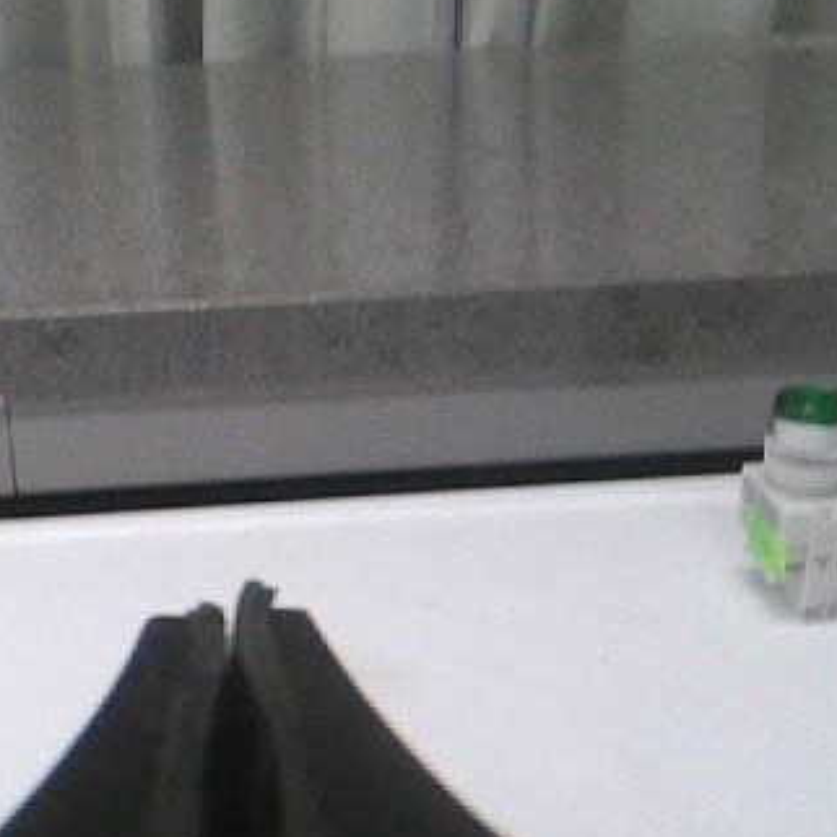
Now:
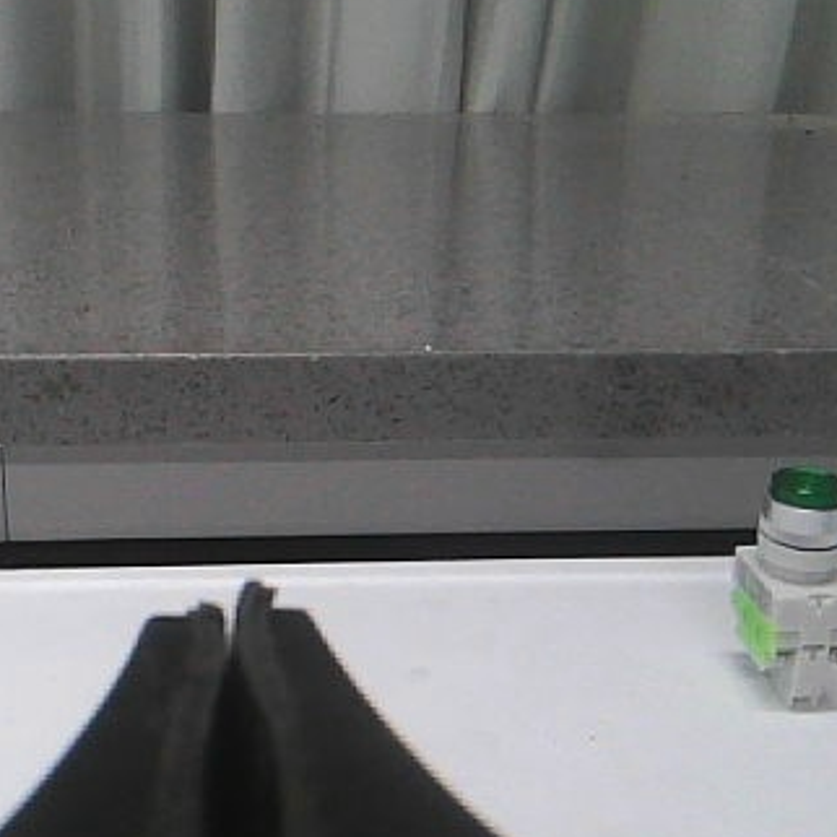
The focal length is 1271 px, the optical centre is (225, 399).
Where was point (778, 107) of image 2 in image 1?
[776, 27]
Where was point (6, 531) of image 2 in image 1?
[15, 484]
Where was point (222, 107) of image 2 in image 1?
[214, 57]
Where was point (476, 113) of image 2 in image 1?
[472, 48]
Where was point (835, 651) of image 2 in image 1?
out of view
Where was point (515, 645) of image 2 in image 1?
[525, 574]
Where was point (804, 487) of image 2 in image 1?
[809, 404]
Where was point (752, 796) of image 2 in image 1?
[764, 708]
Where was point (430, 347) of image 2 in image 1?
[430, 285]
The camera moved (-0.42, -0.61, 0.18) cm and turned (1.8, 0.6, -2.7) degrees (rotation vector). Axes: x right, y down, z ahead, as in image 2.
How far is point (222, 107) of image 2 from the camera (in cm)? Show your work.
Same point in image 1: (214, 57)
Lens distortion: small
Corrected for the turn = (214, 57) rotated by (-1.8, -0.6, 2.7) degrees = (216, 99)
Shift in y = 99 - 107 = -8 px, too small to triangulate
Depth ≈ 110.7 cm
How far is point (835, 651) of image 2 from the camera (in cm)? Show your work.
Same point in image 1: out of view, so can't triangulate
Depth ≈ 44.0 cm
